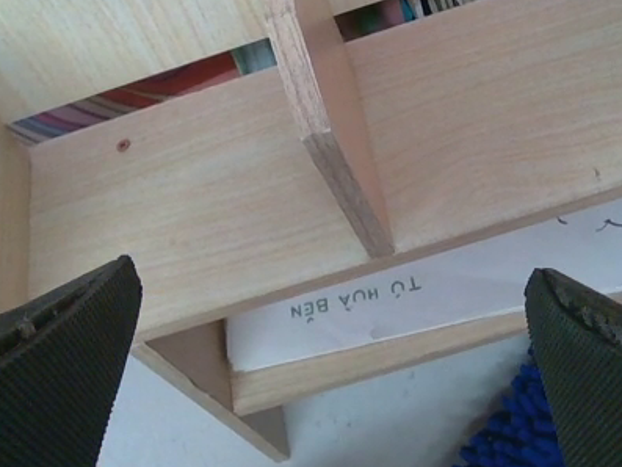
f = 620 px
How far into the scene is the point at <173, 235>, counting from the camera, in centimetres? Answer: approximately 31.3 centimetres
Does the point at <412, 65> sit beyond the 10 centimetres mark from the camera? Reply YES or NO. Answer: YES
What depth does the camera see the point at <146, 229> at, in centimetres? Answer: approximately 32.0 centimetres
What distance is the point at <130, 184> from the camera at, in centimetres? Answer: approximately 34.1 centimetres
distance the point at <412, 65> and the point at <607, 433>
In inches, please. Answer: approximately 10.3 inches
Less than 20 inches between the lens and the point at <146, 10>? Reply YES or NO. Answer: YES
